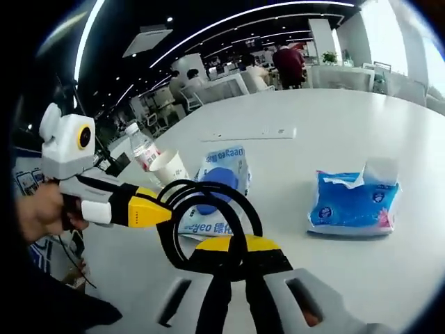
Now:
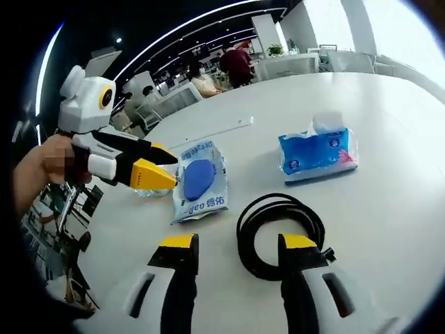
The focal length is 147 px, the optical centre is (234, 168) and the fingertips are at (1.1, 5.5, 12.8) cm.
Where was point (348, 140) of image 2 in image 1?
[393, 198]
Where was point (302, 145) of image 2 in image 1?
[343, 191]
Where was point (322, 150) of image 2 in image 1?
[362, 203]
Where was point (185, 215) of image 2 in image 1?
[188, 231]
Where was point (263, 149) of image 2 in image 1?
[299, 175]
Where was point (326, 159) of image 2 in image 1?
[362, 216]
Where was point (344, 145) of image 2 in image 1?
[387, 203]
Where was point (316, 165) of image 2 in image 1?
[349, 222]
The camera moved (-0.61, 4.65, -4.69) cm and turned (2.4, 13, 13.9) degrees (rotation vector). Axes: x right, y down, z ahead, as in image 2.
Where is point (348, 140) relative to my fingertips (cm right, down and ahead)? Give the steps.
Match in image 1: (393, 198)
Lens distortion: too large to triangulate
Depth ≈ 19.9 cm
Right of the camera ≈ 20.1 cm
Down from the camera ≈ -4.9 cm
Offset = (right, down, depth) − fingertips = (20.1, -4.9, 19.9) − (1.1, 5.5, 12.8) = (19.0, -10.4, 7.1) cm
Is that point where the fingertips would close? no
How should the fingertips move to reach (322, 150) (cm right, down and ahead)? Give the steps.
Match in image 1: (362, 203)
Lens distortion: too large to triangulate
Depth ≈ 21.0 cm
Right of the camera ≈ 14.6 cm
Down from the camera ≈ -3.0 cm
Offset = (right, down, depth) − fingertips = (14.6, -3.0, 21.0) − (1.1, 5.5, 12.8) = (13.5, -8.5, 8.2) cm
Is that point where the fingertips would close? no
